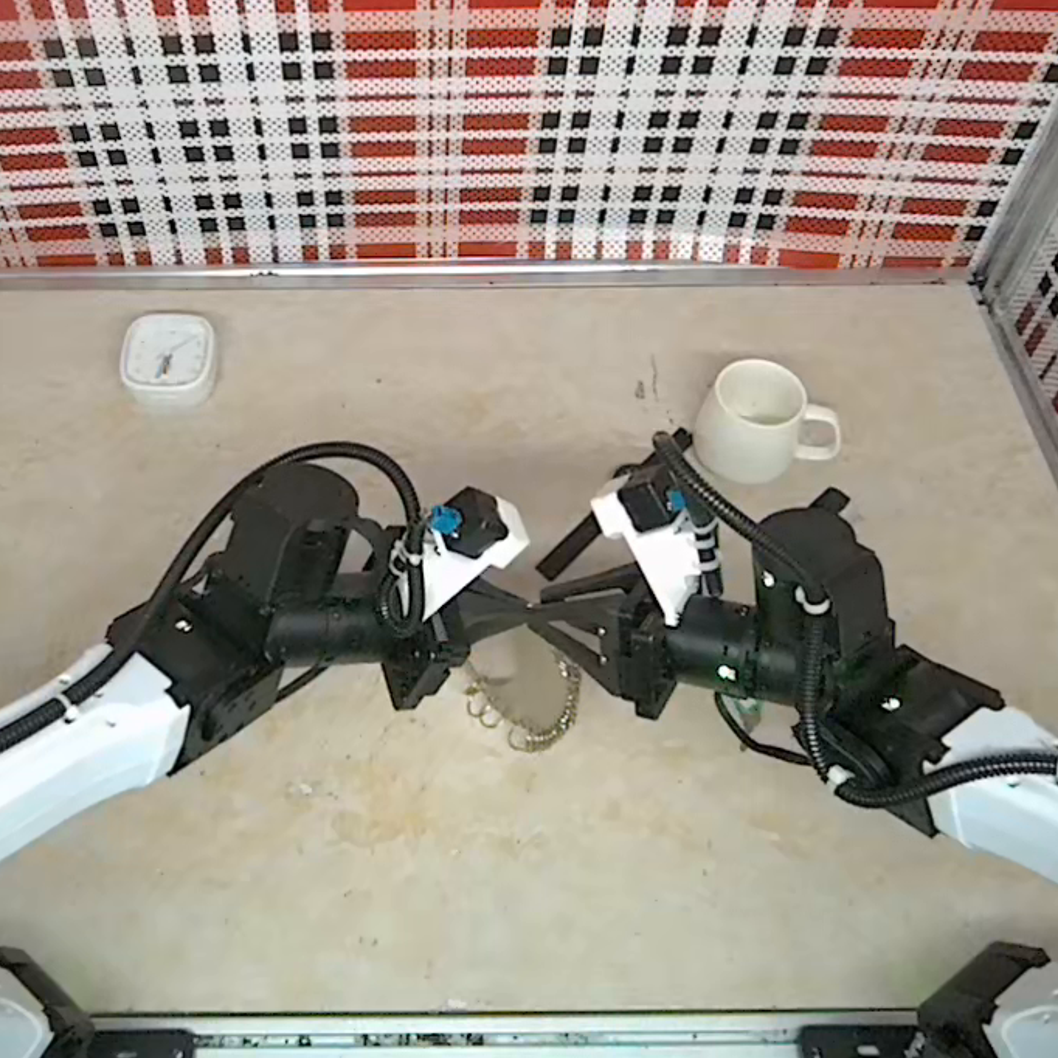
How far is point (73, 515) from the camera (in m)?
1.055
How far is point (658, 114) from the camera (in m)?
1.159
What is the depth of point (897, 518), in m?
1.056
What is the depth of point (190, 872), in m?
0.846
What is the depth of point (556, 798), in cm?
88.2
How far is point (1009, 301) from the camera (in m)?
1.269
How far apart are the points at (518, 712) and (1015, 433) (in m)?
0.584
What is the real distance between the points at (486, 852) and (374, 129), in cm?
69.4
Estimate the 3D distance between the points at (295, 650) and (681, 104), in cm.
73.1
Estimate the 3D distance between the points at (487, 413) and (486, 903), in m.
0.459
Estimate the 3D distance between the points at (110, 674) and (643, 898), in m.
0.476
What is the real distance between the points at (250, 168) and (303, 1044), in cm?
81.2
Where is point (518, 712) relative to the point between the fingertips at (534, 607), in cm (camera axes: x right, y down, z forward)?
0.2, 10.9, 12.8
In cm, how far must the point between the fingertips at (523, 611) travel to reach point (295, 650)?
17.4
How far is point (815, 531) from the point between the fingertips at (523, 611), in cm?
20.7
